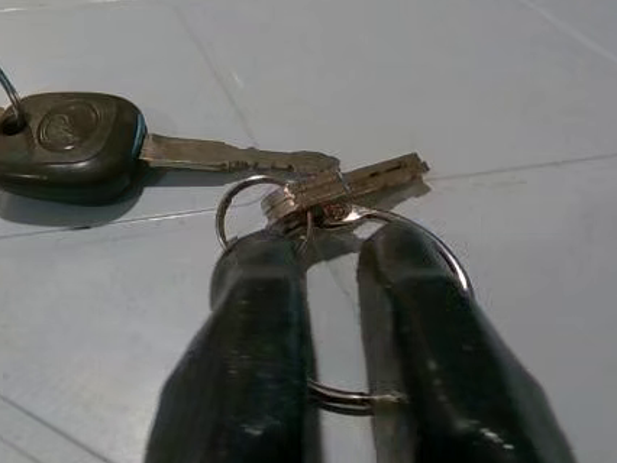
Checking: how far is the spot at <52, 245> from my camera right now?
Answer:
12.6 cm
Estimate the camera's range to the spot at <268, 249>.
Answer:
10.6 cm
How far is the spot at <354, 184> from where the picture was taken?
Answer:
13.2 cm
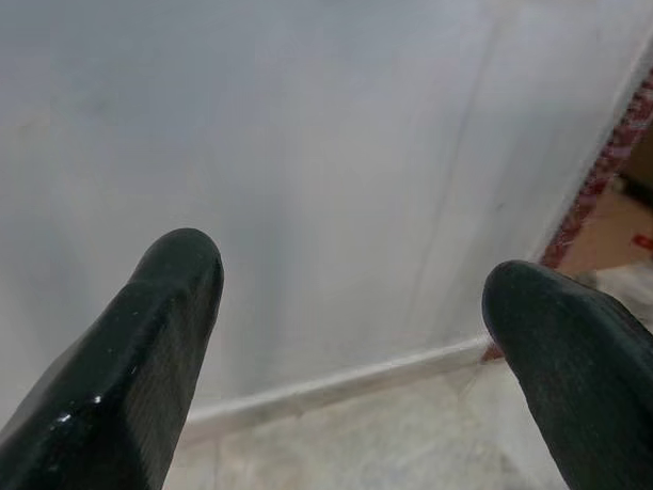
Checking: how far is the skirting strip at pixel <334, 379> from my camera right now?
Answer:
92.4 cm
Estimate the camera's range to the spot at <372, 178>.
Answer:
62.6 cm
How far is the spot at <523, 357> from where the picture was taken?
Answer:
8.9 cm
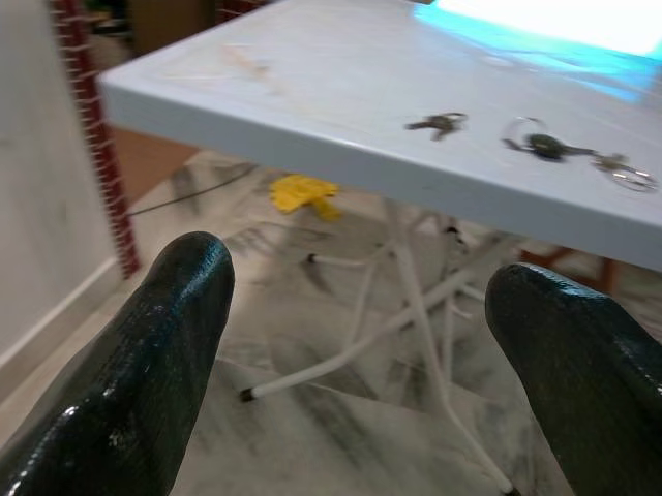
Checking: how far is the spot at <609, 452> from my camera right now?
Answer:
6.5 cm
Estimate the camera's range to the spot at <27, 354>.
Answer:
88.5 cm
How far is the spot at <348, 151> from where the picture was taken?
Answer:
35.8 cm
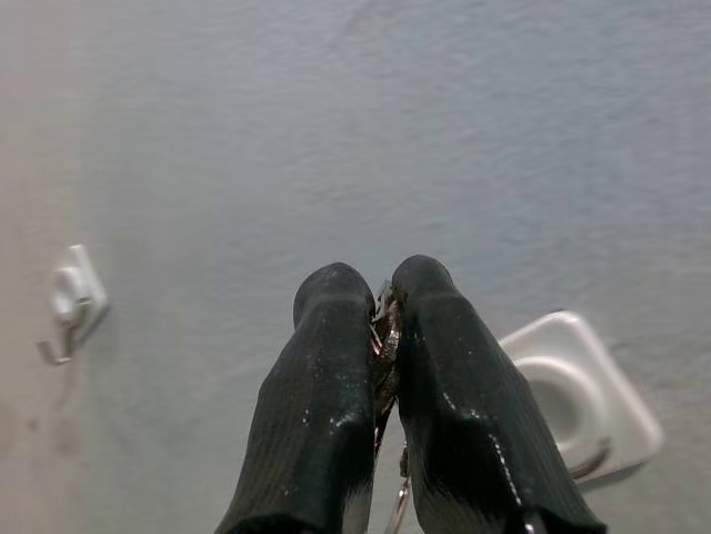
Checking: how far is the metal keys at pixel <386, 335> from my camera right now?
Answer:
8.2 cm
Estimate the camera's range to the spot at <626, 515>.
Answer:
11.1 cm
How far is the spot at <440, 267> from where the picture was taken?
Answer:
10.6 cm
